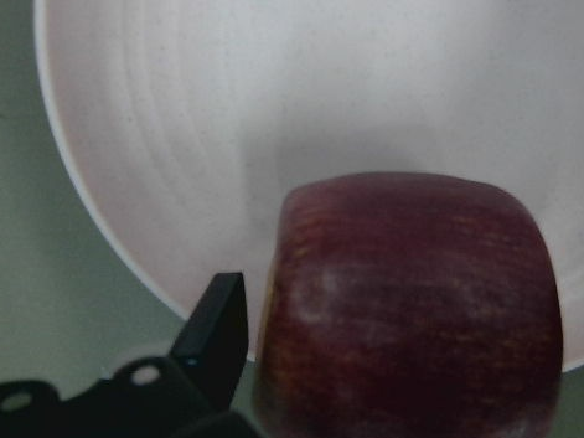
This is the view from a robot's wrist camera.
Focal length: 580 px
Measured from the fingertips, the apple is five centimetres away.
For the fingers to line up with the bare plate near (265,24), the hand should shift four centimetres left.
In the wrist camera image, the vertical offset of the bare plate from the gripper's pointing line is seven centimetres up.
